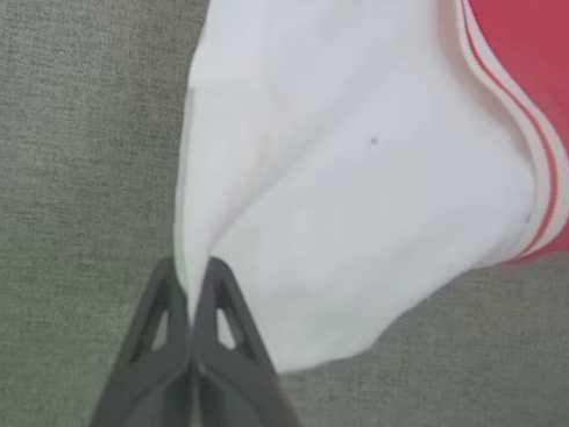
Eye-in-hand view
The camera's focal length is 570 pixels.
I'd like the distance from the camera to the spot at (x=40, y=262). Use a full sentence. The distance from the camera to the spot at (x=40, y=262) comes out to 5.9 in.
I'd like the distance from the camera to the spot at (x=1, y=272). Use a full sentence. The distance from the camera to the spot at (x=1, y=272) comes out to 5.7 in.
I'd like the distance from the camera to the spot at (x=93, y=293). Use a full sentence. The distance from the camera to the spot at (x=93, y=293) comes out to 6.1 in.
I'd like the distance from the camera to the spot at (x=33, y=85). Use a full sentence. The distance from the camera to the spot at (x=33, y=85) comes out to 5.9 in.
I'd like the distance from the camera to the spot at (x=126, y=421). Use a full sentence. The distance from the camera to the spot at (x=126, y=421) comes out to 2.5 in.
